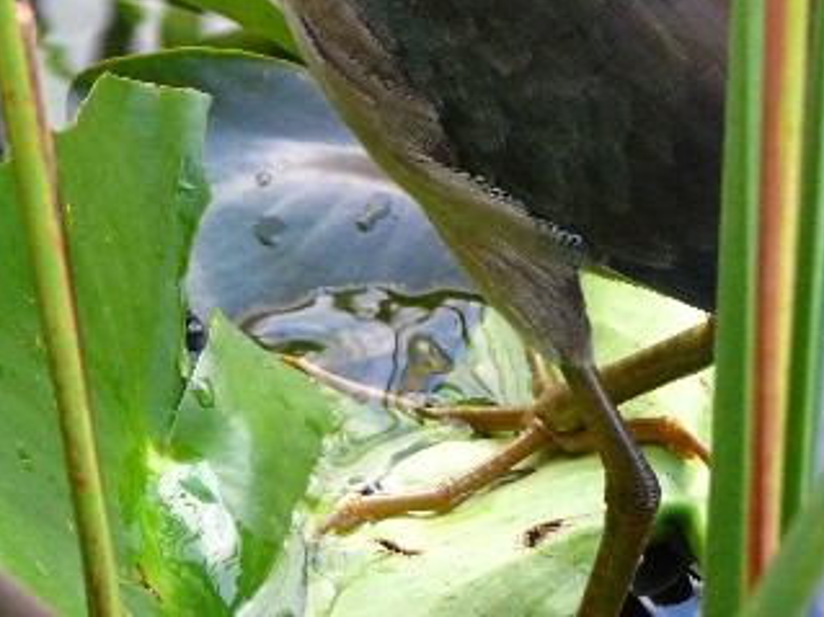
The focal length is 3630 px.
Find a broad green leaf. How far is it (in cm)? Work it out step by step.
Location: (288, 194)
Edge pixels: (158, 55), (412, 293)
Size in the image = sqrt((412 - 158)^2 + (293 - 55)^2) = 348 px
Physical size ≈ 7.0 cm
Depth = focal length * physical size / size in the image = 3630 * 7.0 / 348 = 73.0 cm
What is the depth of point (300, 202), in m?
0.728
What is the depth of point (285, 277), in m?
0.721
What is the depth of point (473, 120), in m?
0.660
